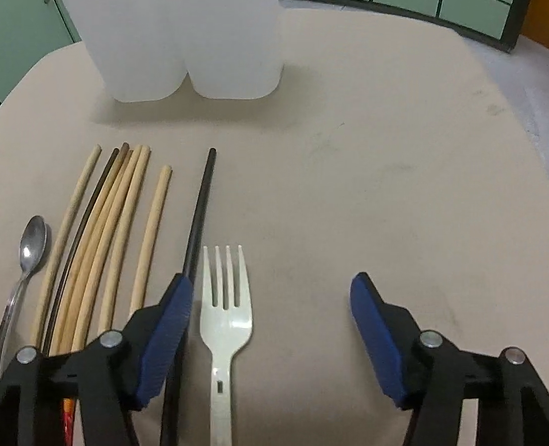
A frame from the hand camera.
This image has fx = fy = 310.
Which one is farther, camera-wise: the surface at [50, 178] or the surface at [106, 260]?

The surface at [50, 178].

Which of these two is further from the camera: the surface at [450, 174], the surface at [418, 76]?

The surface at [418, 76].

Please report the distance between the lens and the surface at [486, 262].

13.3 centimeters.

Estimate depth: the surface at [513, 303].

12.1 centimeters.

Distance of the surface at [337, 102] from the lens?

19.5 centimeters.

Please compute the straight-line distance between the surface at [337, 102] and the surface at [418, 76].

8.3 centimeters.

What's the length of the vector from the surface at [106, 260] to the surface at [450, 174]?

20.2 centimeters.

